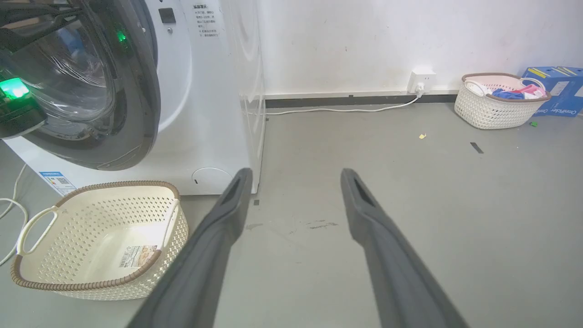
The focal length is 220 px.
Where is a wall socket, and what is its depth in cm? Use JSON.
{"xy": [424, 75], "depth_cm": 95.6}
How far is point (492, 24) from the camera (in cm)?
84.2
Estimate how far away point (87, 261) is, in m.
0.54
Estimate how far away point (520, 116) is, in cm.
84.8
